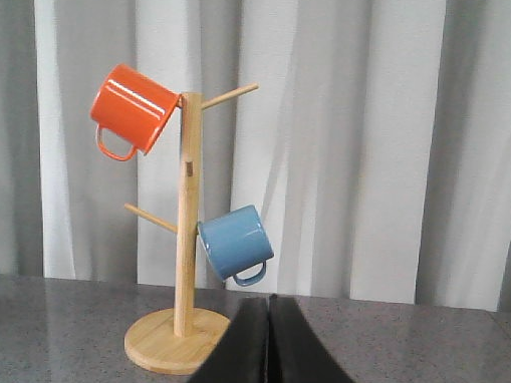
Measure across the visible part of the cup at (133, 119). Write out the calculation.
Physical size ≈ 6.8 cm
Endpoints: (96, 99), (159, 134)
Apparent size = √((159 - 96)² + (134 - 99)²) = 72 px
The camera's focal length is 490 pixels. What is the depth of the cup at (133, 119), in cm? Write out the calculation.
Depth = focal length × physical size / apparent size = 490 × 6.8 / 72 = 46.3 cm
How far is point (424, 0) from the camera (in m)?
0.61
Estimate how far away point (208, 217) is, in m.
0.73
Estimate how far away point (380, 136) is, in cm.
66.1
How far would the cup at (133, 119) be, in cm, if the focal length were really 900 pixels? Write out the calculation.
Depth = focal length × physical size / apparent size = 900 × 6.8 / 72 = 85.0 cm
